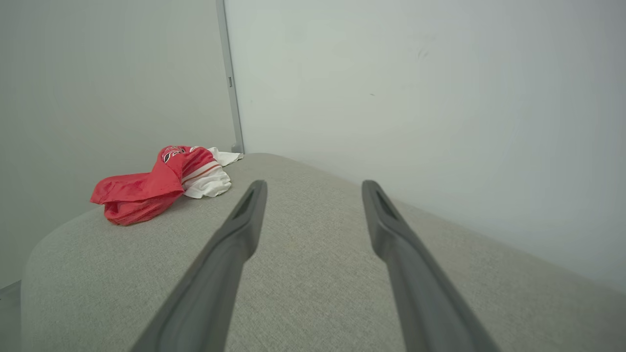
Question: What's the extra depth of the surface at 395,193 beyond the surface at 321,218?
Answer: About 0.235 meters.

